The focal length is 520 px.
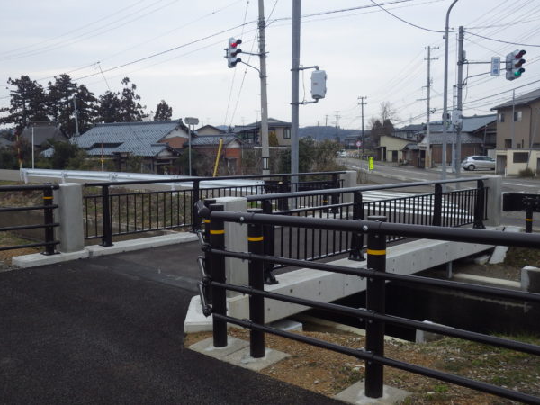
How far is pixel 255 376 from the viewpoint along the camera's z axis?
3.75 m

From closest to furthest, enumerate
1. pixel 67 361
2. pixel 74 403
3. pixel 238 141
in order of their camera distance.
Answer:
pixel 74 403 → pixel 67 361 → pixel 238 141

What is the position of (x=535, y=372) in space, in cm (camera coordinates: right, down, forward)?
(207, 133, 415)

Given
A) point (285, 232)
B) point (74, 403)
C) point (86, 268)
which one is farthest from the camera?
point (285, 232)

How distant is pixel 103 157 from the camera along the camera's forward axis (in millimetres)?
31927

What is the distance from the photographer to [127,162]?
32290mm

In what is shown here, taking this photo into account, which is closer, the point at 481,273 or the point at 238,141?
the point at 481,273

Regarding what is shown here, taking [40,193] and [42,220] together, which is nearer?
[42,220]

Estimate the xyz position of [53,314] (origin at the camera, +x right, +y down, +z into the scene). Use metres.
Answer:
(-2.22, 1.15, 5.16)

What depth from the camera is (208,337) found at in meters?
4.60

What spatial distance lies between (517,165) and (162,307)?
45546mm

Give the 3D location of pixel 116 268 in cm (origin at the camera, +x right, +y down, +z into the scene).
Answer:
(-217, 93, 717)

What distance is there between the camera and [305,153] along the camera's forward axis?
97.5 feet

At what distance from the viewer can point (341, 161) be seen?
67124mm

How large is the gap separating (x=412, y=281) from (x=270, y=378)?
4.46 ft

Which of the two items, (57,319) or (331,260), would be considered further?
(331,260)

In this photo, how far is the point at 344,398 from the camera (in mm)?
3396

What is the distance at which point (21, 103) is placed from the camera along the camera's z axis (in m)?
61.6

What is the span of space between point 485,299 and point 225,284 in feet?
20.1

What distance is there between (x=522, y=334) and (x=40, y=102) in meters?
64.0

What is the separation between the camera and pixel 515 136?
54118 millimetres

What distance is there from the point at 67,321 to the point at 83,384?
1.51 metres

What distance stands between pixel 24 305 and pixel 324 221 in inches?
147
